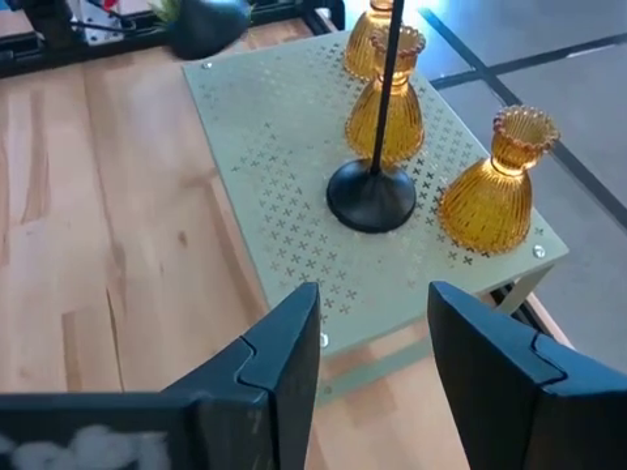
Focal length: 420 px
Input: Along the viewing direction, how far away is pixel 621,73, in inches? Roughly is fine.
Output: 77 inches.
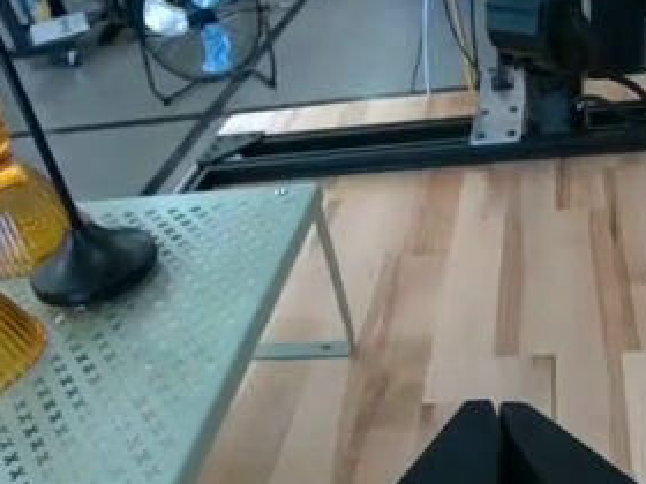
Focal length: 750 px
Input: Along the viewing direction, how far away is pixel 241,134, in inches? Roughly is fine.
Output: 35 inches.
